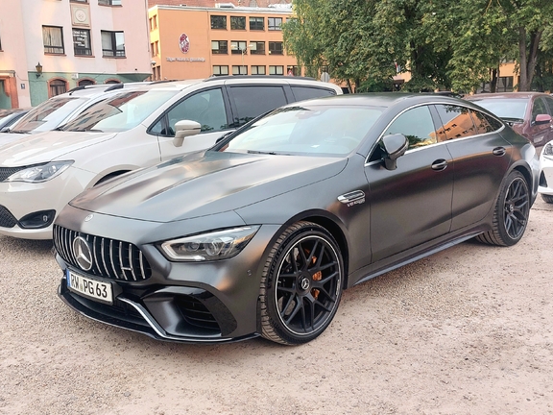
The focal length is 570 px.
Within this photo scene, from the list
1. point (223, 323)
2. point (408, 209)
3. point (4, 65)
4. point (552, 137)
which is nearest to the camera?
point (223, 323)

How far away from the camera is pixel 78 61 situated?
36512mm

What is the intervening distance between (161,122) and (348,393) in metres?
4.12

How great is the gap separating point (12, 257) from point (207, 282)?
3.50 metres

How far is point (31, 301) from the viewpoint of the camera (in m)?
4.52

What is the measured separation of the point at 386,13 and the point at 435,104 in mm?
25524

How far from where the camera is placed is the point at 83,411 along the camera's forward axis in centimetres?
291

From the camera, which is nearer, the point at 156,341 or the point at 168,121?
the point at 156,341

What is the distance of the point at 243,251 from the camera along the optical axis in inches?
127

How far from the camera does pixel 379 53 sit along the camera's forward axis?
29.6m

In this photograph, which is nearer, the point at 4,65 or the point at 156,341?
the point at 156,341

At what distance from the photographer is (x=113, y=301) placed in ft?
11.0

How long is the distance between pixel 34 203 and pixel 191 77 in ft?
194

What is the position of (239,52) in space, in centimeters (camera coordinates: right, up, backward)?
(-431, 1809, -6652)

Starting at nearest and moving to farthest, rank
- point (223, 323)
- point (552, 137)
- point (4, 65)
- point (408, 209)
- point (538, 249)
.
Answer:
point (223, 323) → point (408, 209) → point (538, 249) → point (552, 137) → point (4, 65)

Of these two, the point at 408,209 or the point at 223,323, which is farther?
the point at 408,209

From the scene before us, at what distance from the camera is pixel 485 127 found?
5474 millimetres

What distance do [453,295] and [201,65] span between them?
63.2 metres

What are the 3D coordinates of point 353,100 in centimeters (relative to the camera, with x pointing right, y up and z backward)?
(66, 92, -490)

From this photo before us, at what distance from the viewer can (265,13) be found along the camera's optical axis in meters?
67.4

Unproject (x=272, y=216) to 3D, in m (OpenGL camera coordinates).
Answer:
(-0.03, -0.05, -3.40)

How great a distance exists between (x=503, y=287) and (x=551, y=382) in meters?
1.52

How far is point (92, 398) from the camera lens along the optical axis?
3.05 m
